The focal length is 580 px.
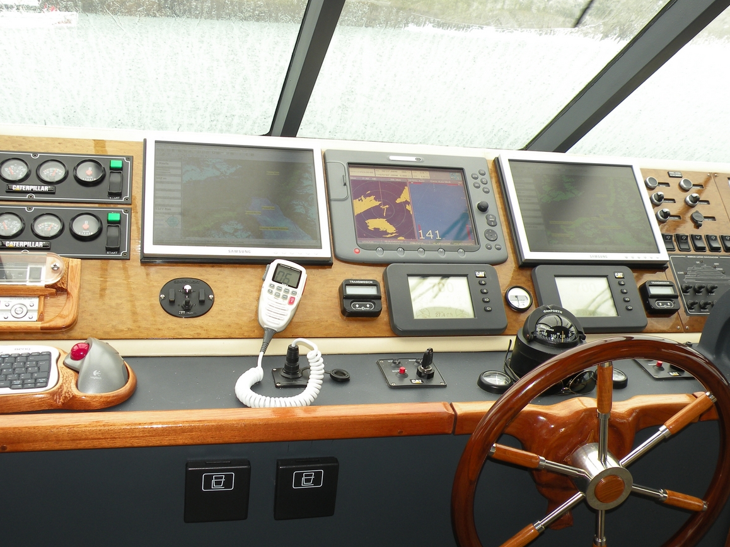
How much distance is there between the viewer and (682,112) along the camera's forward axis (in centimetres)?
340

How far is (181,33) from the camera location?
8.32ft

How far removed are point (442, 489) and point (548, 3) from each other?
2.25 m

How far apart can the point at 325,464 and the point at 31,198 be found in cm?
97

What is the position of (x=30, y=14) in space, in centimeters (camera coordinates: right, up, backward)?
(-132, 102, -235)

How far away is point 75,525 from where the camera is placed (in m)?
1.07

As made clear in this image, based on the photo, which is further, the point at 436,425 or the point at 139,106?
the point at 139,106

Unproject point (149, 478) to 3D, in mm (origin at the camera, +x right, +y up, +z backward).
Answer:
(-395, -376, -1060)

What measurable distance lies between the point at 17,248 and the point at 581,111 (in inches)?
108

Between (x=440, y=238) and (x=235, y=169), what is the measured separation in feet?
1.94

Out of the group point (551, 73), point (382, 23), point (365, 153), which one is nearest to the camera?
point (365, 153)

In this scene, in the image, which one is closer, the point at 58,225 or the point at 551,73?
the point at 58,225

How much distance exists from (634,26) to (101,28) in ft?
7.67

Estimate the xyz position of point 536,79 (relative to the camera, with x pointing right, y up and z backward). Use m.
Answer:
(0.90, 1.02, -3.06)

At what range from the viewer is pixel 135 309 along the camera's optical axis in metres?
1.35

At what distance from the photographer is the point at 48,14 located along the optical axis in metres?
2.36

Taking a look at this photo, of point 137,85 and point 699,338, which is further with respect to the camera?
point 137,85

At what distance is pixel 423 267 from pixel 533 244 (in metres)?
0.36

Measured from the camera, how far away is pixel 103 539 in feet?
3.58

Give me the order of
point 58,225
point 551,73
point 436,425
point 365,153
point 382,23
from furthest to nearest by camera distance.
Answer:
point 551,73 > point 382,23 > point 365,153 > point 58,225 > point 436,425

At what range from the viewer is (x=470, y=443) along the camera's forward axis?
94 cm

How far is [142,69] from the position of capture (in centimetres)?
268

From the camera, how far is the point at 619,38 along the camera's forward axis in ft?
8.96
